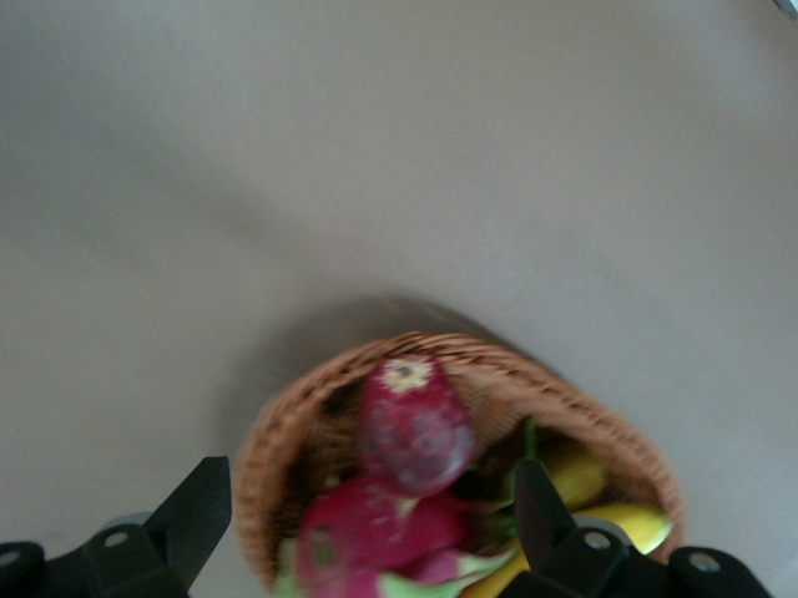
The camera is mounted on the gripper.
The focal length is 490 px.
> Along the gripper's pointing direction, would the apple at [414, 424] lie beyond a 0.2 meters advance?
no
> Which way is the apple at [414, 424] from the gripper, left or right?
With respect to the fingers, the apple at [414, 424] is located on the right.
